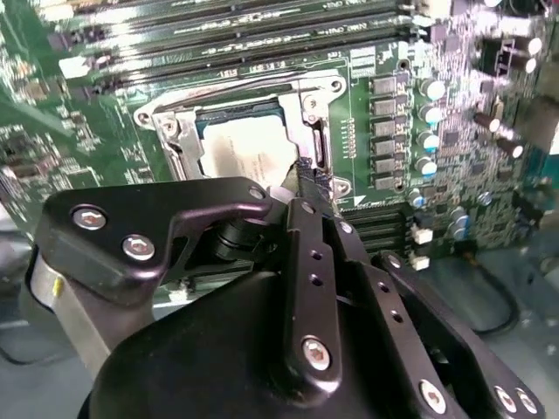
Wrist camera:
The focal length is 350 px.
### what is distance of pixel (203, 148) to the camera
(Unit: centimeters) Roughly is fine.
17 cm

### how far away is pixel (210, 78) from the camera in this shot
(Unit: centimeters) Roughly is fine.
16 cm

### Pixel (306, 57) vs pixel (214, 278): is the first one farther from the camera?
no

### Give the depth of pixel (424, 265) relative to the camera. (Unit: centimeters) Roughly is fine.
20 cm

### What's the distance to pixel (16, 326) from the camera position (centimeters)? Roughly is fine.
23 cm

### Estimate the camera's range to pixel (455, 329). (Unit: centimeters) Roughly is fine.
9 cm

